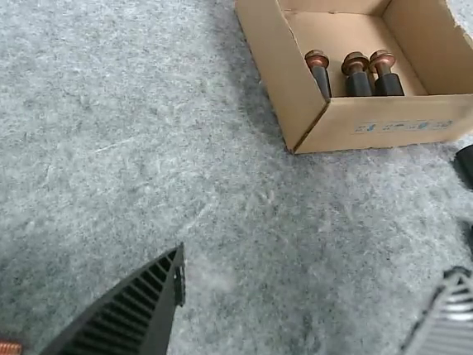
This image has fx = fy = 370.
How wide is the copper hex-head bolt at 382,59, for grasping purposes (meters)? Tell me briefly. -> To fit around the copper hex-head bolt at 382,59, the fingers should spread 0.018 meters.
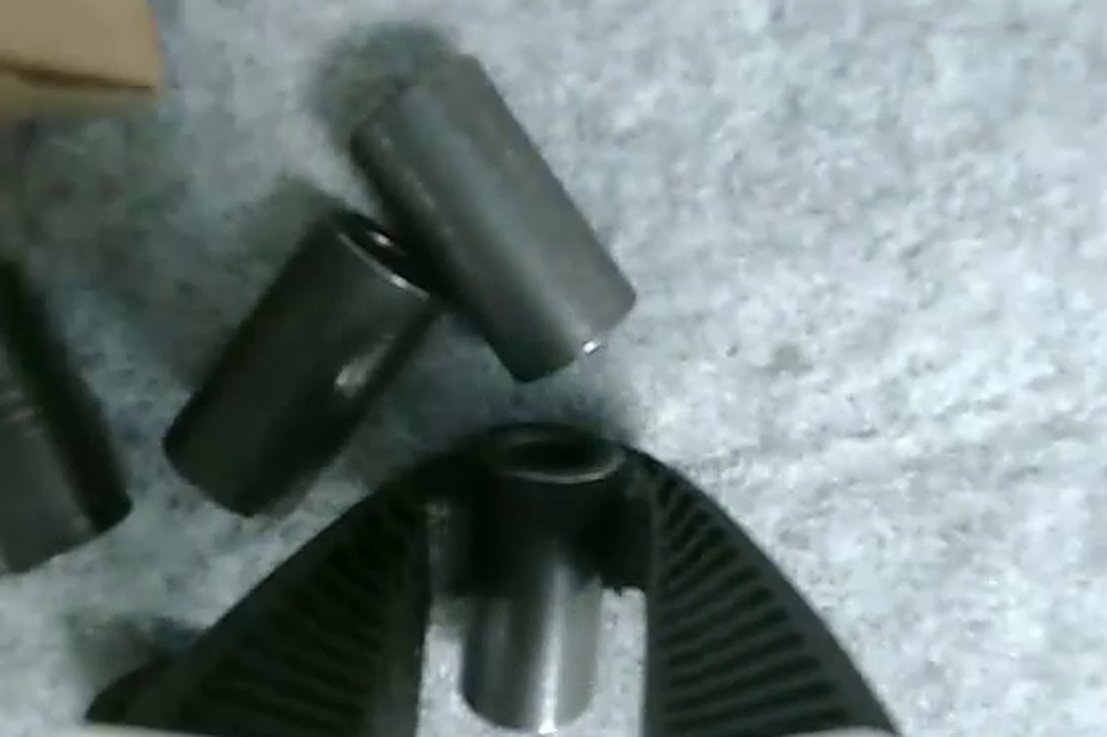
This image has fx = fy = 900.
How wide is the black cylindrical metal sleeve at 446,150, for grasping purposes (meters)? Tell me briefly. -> To fit around the black cylindrical metal sleeve at 446,150, the fingers should spread 0.015 meters.
